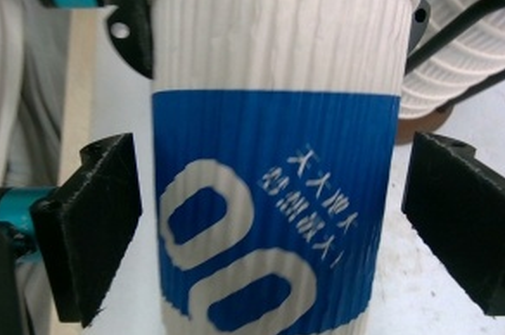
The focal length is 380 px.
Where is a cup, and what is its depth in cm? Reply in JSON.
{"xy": [281, 42], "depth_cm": 6.5}
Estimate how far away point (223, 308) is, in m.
0.08
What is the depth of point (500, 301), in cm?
7.4
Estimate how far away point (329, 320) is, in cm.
8.4
